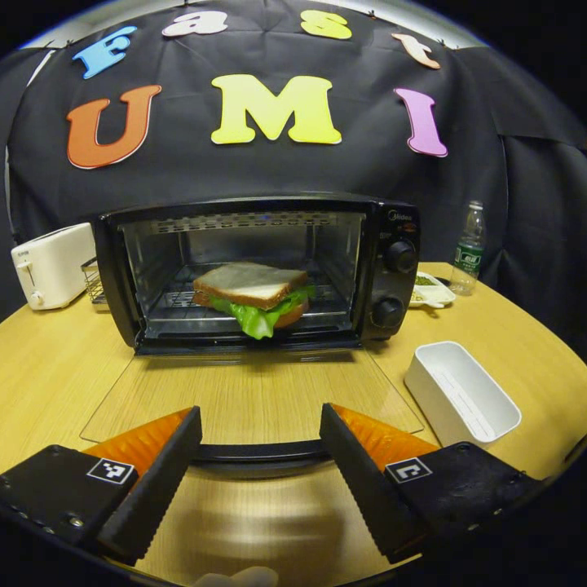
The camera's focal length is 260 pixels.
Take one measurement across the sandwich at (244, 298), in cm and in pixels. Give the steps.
Actual size ≈ 12.7 cm
Edge pixels: (195, 291), (307, 309)
Apparent size = √((307 − 195)² + (309 − 291)²) = 113 px
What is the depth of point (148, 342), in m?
0.28
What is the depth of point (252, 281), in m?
0.28
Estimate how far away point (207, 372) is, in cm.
27.6
